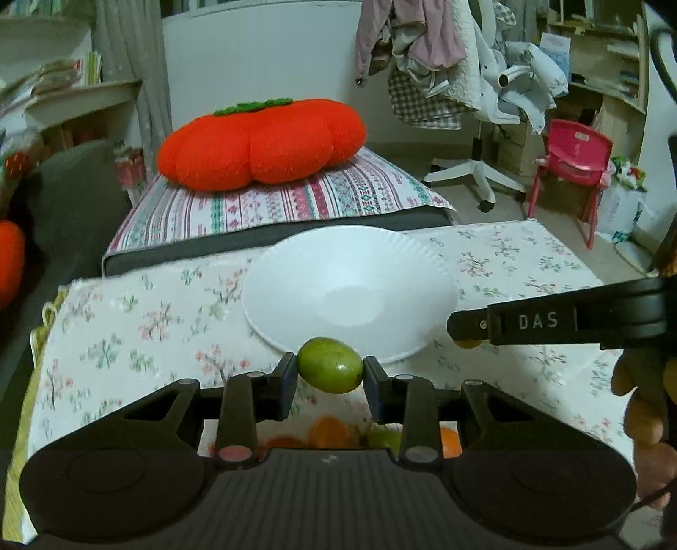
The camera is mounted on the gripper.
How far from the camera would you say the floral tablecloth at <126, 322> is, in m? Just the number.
0.312
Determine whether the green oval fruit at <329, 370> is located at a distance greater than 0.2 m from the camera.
No
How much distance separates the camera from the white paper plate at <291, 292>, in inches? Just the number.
13.0
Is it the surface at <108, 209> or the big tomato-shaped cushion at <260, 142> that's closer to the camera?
big tomato-shaped cushion at <260, 142>
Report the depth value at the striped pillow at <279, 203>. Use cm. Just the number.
43.1
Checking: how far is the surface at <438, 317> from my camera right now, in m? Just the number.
0.271
